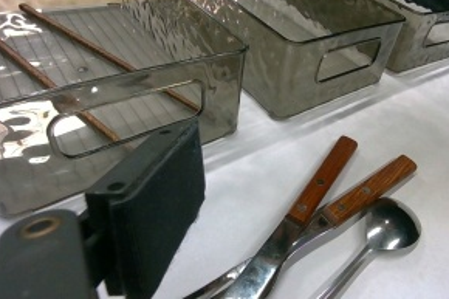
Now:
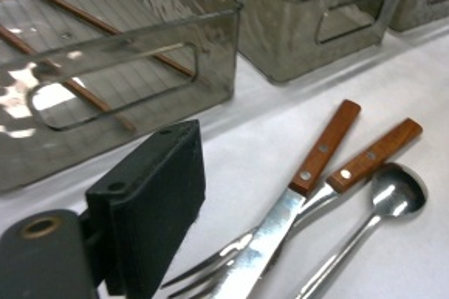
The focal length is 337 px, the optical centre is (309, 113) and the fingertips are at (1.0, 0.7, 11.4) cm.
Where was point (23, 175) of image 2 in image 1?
[34, 200]
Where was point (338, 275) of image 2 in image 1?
out of view
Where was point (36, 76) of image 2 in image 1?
[56, 107]
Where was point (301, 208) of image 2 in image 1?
[296, 239]
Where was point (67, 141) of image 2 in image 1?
[77, 169]
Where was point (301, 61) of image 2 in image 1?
[301, 98]
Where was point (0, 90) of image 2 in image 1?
[22, 119]
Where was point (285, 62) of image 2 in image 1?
[286, 99]
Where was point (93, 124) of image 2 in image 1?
[102, 153]
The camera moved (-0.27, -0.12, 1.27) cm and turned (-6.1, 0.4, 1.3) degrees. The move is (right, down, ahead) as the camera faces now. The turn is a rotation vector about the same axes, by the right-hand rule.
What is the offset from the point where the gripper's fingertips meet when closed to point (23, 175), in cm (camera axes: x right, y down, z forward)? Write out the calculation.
Same point in image 1: (34, 200)
Lens distortion: small
Corrected for the turn = (34, 200) rotated by (6.1, -0.4, -1.3) degrees = (38, 169)
Shift in x = 38 - 23 = 15 px
Pixels from centre = 38 - 309 = -271 px
Depth = (focal length * move right - pixels from centre * move ahead) / shift = (337 * (-0.27) - (-271) * 1.27) / 15 = (-90.99 - (-344.17)) / 15 = 253.18 / 15 = 16.9 cm
Right of the camera ≈ -14.5 cm
Down from the camera ≈ 3.2 cm
Offset = (right, down, depth) - fingertips = (-14.5, 3.2, 16.9) - (1.0, 0.7, 11.4) = (-15.5, 2.5, 5.5) cm
Between the fingers? no
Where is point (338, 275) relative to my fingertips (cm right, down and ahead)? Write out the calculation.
Same point in image 1: out of view, so can't triangulate
Depth ≈ 17.6 cm
Right of the camera = (x - centre x) * depth / focal length = (338 - 309) * 17.6 / 337 = 1.5 cm
Down from the camera = (y - centre y) * depth / focal length = (275 - 113) * 17.6 / 337 = 8.5 cm
Offset = (right, down, depth) - fingertips = (1.5, 8.5, 17.6) - (1.0, 0.7, 11.4) = (0.5, 7.8, 6.2) cm
Between the fingers? no
